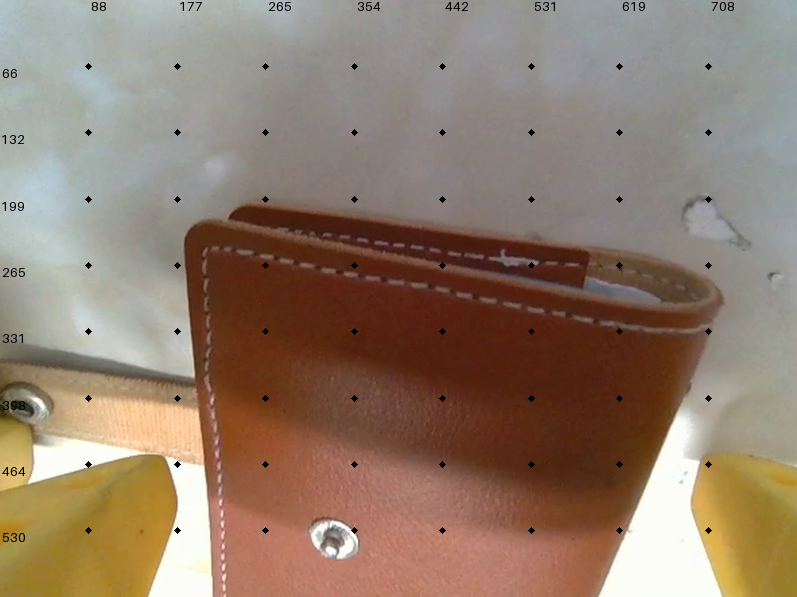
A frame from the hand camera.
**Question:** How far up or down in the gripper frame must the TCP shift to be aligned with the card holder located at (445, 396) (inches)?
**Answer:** 1.0 inches up.

